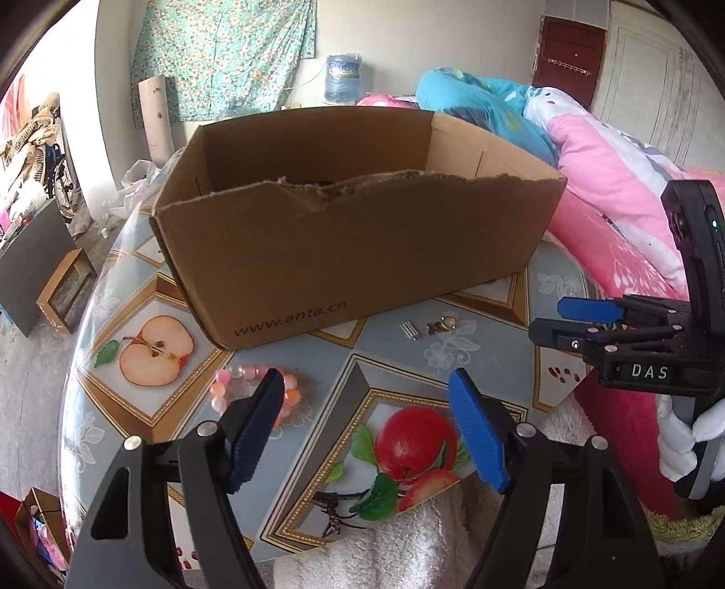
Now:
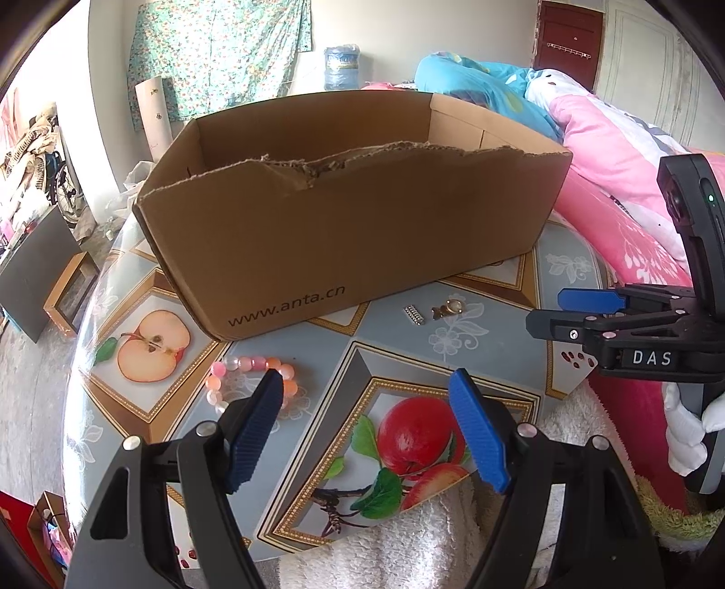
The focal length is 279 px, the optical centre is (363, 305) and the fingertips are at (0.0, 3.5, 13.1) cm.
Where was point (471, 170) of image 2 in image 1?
[471, 196]
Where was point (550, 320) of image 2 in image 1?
[552, 330]
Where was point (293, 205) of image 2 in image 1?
[305, 226]
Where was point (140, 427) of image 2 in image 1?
[142, 430]
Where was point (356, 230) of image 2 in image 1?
[363, 250]
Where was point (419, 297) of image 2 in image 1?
[416, 314]
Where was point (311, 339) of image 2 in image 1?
[312, 350]
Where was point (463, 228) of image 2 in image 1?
[461, 249]
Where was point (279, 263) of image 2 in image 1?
[290, 278]
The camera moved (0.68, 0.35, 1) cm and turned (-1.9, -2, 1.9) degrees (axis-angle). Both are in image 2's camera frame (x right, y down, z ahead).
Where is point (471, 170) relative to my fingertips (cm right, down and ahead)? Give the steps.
In image 1: (471, 196)
Lens distortion: too large to triangulate
Estimated depth ~ 13.5 cm
Right of the camera ~ 6.1 cm
Down from the camera ~ -7.6 cm
Offset = (right, down, depth) - fingertips = (6.1, -7.6, 13.5) - (0.0, 3.5, 13.1) = (6.1, -11.1, 0.4) cm
If I closed now, would that point be between the fingertips? no
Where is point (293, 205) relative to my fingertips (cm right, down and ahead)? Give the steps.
In image 1: (305, 226)
Lens distortion: too large to triangulate
Estimated depth ~ 11.4 cm
Right of the camera ~ -3.0 cm
Down from the camera ~ -4.4 cm
Offset = (right, down, depth) - fingertips = (-3.0, -4.4, 11.4) - (0.0, 3.5, 13.1) = (-3.0, -7.9, -1.7) cm
If I closed now, would that point be between the fingertips? no
